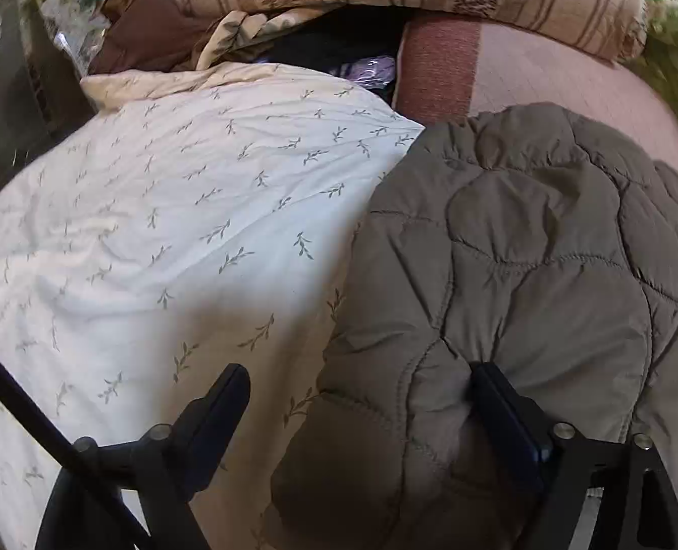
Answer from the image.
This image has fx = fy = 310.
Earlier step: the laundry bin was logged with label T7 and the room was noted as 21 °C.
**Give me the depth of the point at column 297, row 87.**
Approximately 35.6 cm.

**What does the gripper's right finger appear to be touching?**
It appears to be pressing into a puffy grey-brown quilted fabric item.

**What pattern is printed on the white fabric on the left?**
It has a scattered pattern of small leafy sprigs.

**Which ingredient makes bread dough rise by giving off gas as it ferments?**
Yeast

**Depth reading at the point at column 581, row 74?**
Its depth is about 26.2 cm.

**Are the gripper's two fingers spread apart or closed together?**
The two fingers are spread apart.

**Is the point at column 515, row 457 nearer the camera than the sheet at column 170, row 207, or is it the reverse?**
The point at column 515, row 457 is in front.

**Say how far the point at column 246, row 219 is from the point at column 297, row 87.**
About 24.3 cm apart.

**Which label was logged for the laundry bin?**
T7

